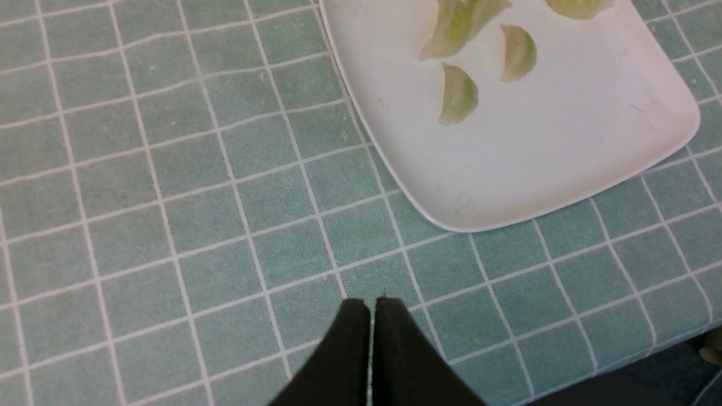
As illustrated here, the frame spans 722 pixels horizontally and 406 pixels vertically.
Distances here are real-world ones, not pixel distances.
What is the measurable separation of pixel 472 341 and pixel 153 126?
0.26m

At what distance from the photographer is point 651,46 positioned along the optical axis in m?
0.39

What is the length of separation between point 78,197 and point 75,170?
0.02 m

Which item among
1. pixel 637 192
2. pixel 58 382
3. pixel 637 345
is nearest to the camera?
pixel 58 382

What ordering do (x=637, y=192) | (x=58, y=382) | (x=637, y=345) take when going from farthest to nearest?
1. (x=637, y=192)
2. (x=637, y=345)
3. (x=58, y=382)

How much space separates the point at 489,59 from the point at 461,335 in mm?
205

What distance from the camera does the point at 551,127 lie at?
375 mm

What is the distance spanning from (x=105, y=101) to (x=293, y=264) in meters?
0.17

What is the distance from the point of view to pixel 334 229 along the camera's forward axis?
337 mm

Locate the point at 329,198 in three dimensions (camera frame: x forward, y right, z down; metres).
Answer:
(0.343, -0.023, -0.008)

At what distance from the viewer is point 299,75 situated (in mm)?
372

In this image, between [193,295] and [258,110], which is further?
[258,110]

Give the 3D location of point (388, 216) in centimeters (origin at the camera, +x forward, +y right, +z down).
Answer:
(34.4, 1.7, 0.5)

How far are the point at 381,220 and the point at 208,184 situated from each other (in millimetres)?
117

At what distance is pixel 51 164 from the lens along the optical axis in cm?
33.2

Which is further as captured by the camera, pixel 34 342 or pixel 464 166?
pixel 464 166

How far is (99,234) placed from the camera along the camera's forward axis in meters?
0.32

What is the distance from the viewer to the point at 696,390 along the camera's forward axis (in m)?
1.07

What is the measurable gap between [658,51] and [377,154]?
232 millimetres

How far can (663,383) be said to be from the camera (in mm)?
1066

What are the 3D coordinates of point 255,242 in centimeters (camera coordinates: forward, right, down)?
(32.8, -7.0, 2.1)

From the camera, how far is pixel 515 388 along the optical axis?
1.057 feet

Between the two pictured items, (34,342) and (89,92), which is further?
(89,92)
